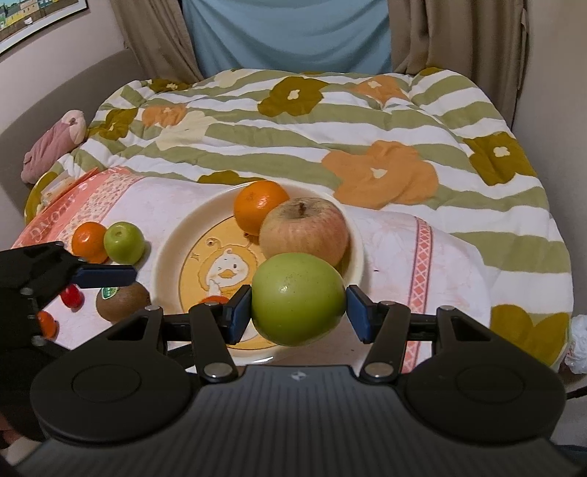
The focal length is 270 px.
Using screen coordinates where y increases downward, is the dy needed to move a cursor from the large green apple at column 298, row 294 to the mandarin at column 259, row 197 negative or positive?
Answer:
negative
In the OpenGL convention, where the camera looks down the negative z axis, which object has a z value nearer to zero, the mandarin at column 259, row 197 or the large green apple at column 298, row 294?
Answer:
the large green apple
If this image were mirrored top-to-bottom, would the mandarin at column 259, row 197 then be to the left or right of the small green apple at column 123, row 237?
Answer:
right
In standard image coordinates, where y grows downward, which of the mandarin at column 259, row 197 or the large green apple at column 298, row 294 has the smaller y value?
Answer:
the mandarin
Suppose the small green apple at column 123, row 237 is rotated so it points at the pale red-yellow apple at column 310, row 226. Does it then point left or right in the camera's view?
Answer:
right
